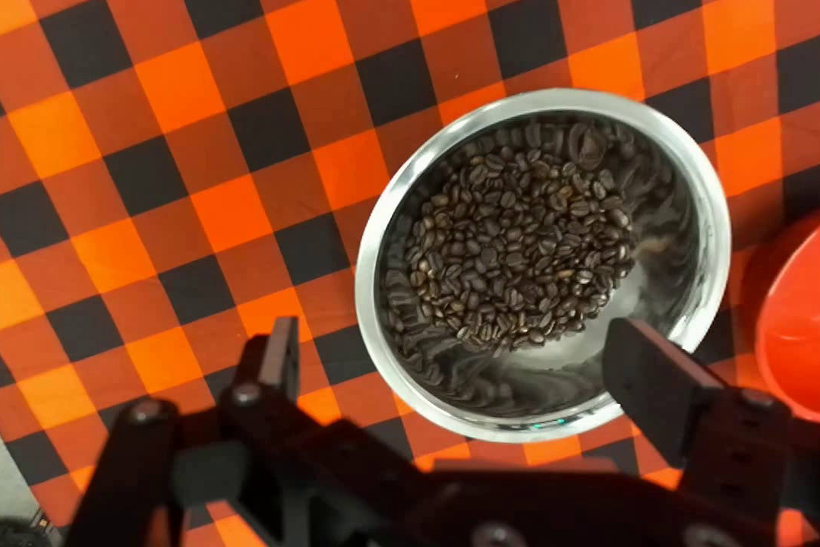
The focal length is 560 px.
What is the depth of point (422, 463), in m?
0.42
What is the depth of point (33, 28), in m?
0.31
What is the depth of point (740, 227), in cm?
36.5
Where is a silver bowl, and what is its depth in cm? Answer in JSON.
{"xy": [561, 403], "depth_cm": 33.9}
